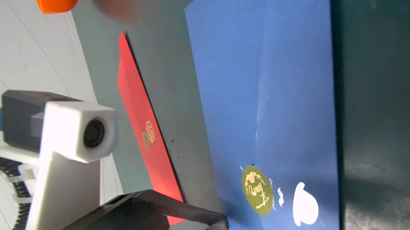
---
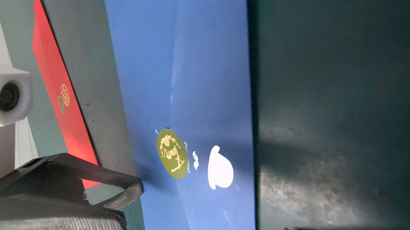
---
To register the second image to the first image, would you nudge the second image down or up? down
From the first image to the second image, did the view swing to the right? yes
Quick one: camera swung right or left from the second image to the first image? left
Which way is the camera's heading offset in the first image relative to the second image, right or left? left
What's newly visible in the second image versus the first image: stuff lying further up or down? down
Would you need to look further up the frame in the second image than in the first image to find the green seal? yes
